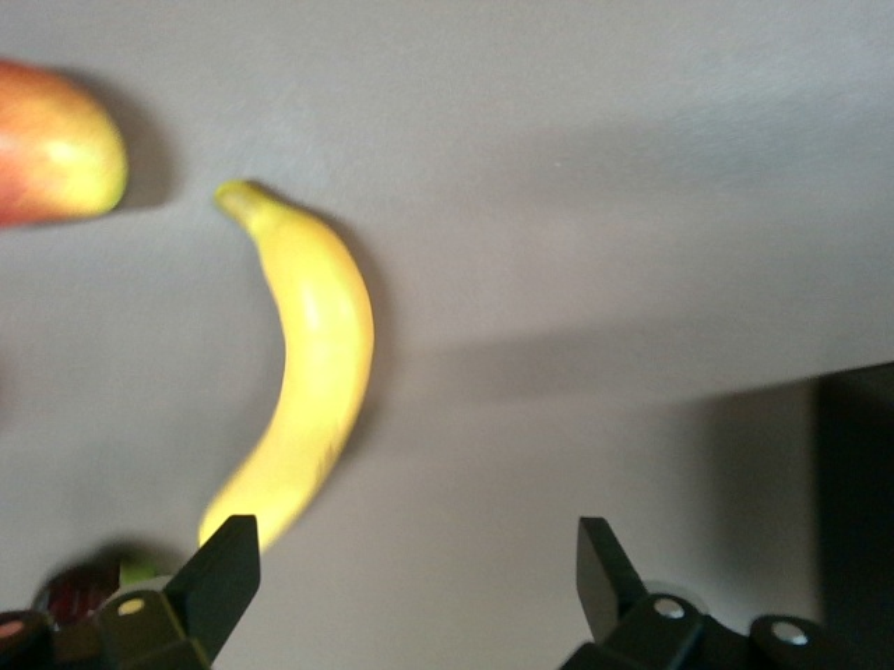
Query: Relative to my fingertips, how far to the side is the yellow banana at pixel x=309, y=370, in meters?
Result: Left 0.052 meters
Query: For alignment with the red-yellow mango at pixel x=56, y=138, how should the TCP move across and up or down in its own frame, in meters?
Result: Left 0.139 meters and up 0.135 meters
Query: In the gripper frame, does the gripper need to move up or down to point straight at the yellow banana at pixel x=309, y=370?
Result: Up
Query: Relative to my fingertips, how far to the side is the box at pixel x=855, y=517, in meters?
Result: Right 0.193 meters
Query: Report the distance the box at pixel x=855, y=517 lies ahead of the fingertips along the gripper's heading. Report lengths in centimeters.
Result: 7.7 centimeters
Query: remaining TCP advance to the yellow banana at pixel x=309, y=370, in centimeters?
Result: 7.6 centimeters
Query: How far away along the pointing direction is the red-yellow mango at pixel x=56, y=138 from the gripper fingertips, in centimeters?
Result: 5.0 centimeters
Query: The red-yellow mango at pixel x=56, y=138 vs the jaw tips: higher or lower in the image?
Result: Higher
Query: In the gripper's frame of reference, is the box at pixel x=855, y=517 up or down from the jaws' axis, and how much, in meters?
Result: Down 0.024 meters
